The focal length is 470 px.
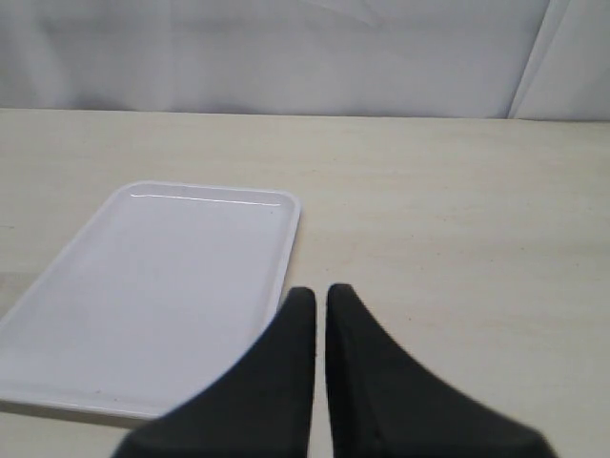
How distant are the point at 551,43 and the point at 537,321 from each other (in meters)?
0.408

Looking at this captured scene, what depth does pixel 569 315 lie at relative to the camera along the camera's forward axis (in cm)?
37.8

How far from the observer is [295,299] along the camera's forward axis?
107 millimetres

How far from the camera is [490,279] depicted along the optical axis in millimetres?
411

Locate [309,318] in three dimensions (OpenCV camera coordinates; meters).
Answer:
(0.001, 0.022, 0.098)

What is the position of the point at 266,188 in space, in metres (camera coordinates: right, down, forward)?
(-0.043, -0.025, 0.533)

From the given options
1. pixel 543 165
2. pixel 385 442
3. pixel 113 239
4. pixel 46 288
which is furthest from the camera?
pixel 543 165

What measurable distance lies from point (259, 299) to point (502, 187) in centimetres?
31.5

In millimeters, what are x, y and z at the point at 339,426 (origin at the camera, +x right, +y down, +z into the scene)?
(7, 41, 90)

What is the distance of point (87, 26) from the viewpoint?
2.114ft

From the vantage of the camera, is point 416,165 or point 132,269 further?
point 416,165

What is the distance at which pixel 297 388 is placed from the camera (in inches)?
2.76

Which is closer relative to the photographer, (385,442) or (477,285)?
(385,442)

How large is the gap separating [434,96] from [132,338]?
1.698 feet

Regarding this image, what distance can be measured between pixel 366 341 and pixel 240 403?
29mm

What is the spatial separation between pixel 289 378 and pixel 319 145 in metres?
0.559

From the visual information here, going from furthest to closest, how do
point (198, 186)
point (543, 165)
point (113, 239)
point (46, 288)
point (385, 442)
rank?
point (543, 165)
point (198, 186)
point (113, 239)
point (46, 288)
point (385, 442)

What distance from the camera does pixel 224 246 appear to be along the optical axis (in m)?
0.446

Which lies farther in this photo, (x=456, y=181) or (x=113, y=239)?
(x=456, y=181)

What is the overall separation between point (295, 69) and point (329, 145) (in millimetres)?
131

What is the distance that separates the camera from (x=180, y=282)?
40.5 cm

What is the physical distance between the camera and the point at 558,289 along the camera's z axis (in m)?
0.402

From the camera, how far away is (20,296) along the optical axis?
394 mm
